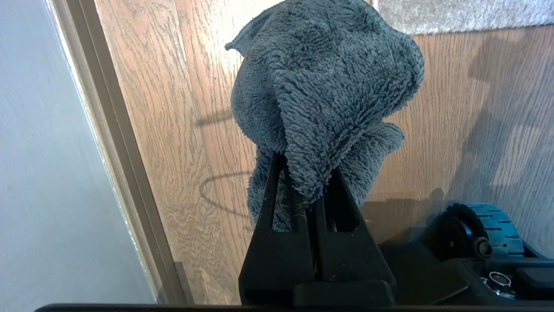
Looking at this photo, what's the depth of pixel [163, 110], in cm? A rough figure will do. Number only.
48
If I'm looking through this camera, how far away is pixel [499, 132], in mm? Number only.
482
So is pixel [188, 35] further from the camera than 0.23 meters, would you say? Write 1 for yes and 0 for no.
1
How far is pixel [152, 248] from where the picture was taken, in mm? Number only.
543
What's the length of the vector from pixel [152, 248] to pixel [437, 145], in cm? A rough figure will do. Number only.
56
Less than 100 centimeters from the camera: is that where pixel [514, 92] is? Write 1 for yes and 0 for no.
1
